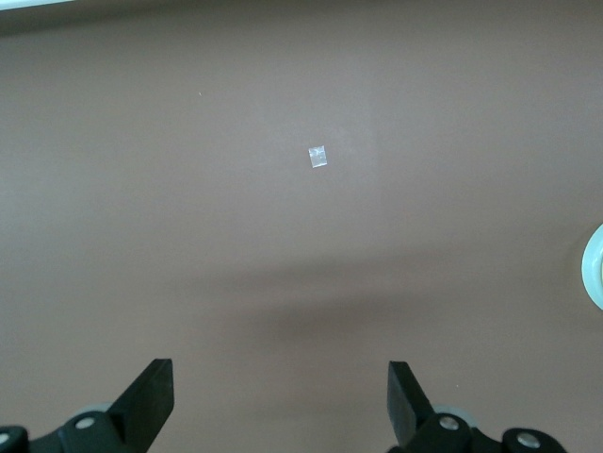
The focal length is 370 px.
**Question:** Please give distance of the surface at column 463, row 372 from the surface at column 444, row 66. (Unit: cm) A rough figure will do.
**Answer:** 49 centimetres

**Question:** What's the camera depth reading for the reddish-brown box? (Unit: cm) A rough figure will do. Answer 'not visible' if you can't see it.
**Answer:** not visible

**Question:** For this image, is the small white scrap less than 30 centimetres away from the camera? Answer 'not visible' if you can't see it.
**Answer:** no

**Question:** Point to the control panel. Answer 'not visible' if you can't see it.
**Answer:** not visible

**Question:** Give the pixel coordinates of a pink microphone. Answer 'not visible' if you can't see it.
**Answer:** not visible

